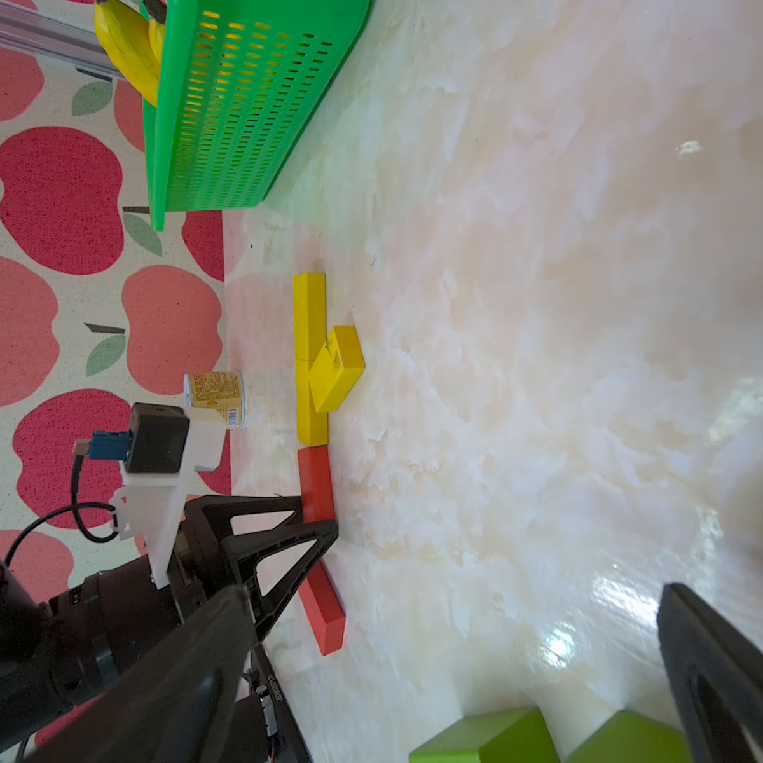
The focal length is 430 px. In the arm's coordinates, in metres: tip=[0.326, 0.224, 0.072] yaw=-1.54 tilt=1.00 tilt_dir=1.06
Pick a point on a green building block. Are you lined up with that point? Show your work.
Green building block: at (498, 737)
Spot straight below the gripper: (610, 544)
Gap right in the image: about -0.030 m
Gap up in the image: about -0.069 m
Image right, in the arm's axes = (cos(yaw), sin(yaw)) = (cos(-1.54), sin(-1.54)) = (0.031, -1.000)
Image up, in the arm's axes = (-sin(yaw), cos(yaw)) = (1.000, 0.031)
Move = gap right * image right + gap up * image up = -0.030 * (0.031, -1.000) + (-0.069) * (1.000, 0.031) = (-0.070, 0.028) m
Goal = tip + move = (0.326, 0.224) + (-0.070, 0.028) = (0.256, 0.252) m
Distance to move = sqrt((-0.070)^2 + 0.028^2) = 0.075 m
Lined up (within 0.02 m)? 0.075 >= 0.02, so no
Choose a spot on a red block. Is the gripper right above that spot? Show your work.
Red block: at (325, 613)
Spot straight below the gripper: (610, 544)
Gap right in the image: about -0.228 m
Gap up in the image: about -0.119 m
Image right, in the arm's axes = (cos(yaw), sin(yaw)) = (cos(-1.54), sin(-1.54)) = (0.031, -1.000)
Image up, in the arm's axes = (-sin(yaw), cos(yaw)) = (1.000, 0.031)
Move = gap right * image right + gap up * image up = -0.228 * (0.031, -1.000) + (-0.119) * (1.000, 0.031) = (-0.126, 0.224) m
Goal = tip + move = (0.326, 0.224) + (-0.126, 0.224) = (0.200, 0.448) m
Distance to move = sqrt((-0.126)^2 + 0.224^2) = 0.257 m
Lined up (within 0.02 m)? 0.257 >= 0.02, so no
